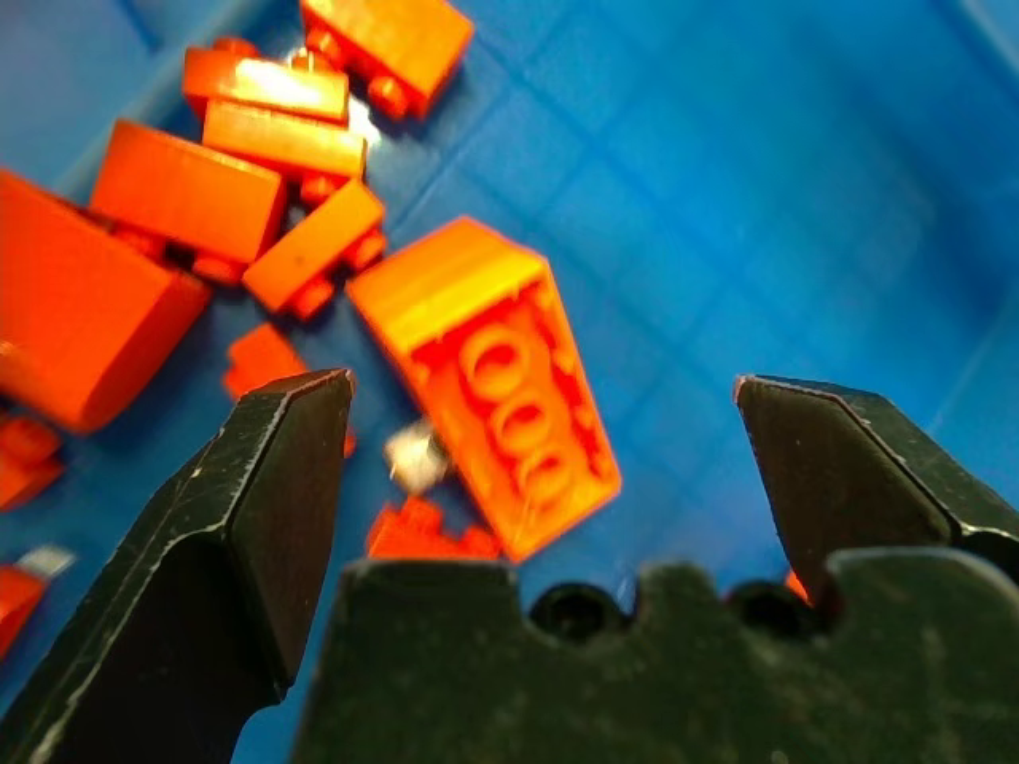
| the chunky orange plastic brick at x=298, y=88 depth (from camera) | 13 centimeters |
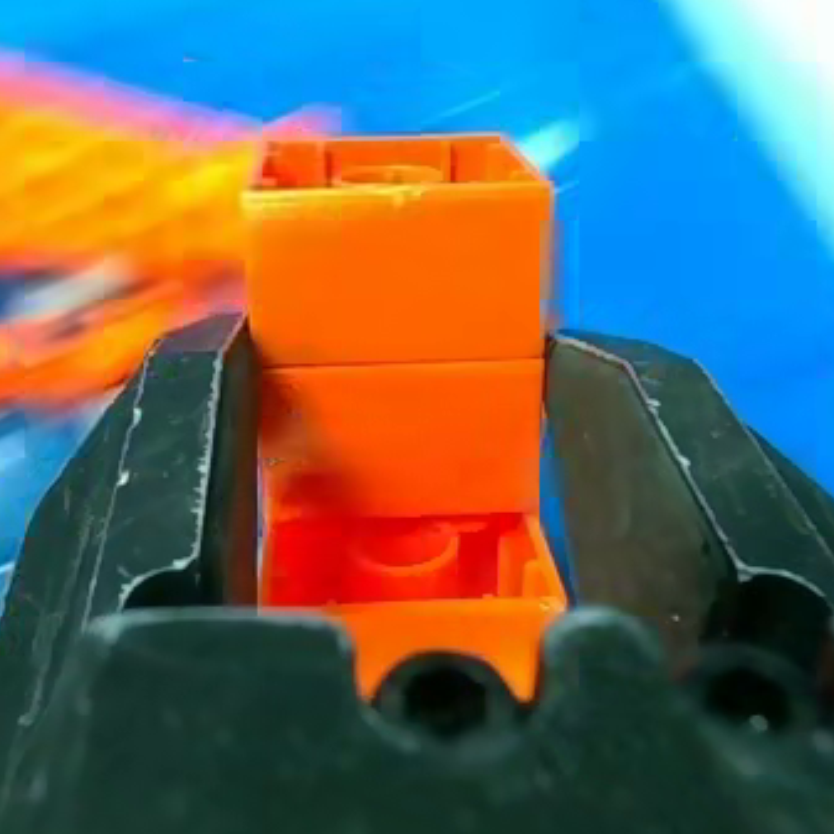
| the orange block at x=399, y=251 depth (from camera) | 10 centimeters |
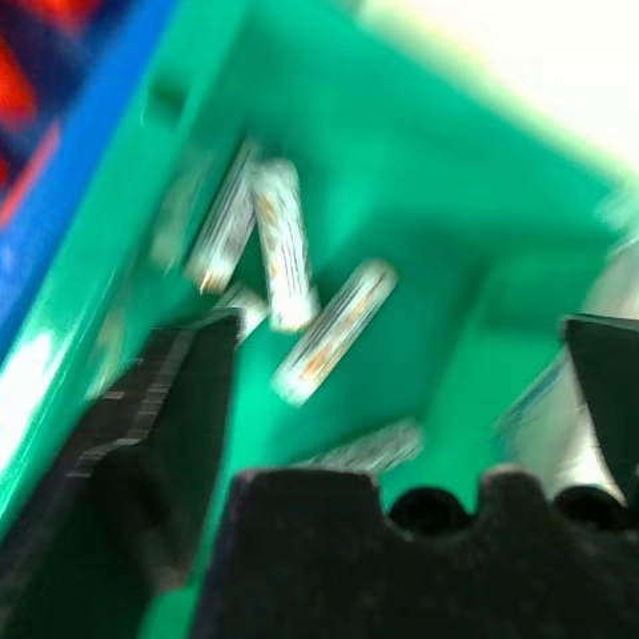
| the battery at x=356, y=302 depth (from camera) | 20 centimeters |
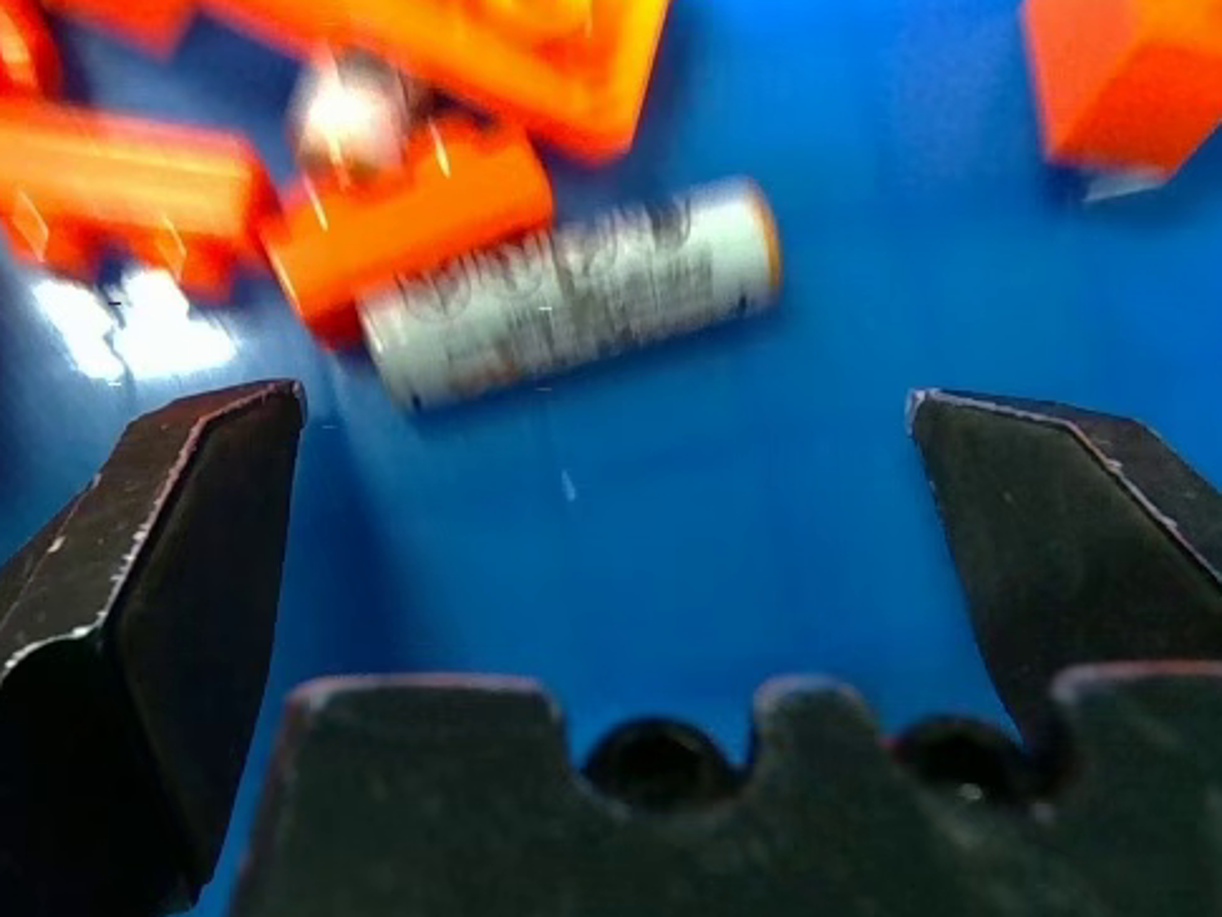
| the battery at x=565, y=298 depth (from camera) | 11 centimeters |
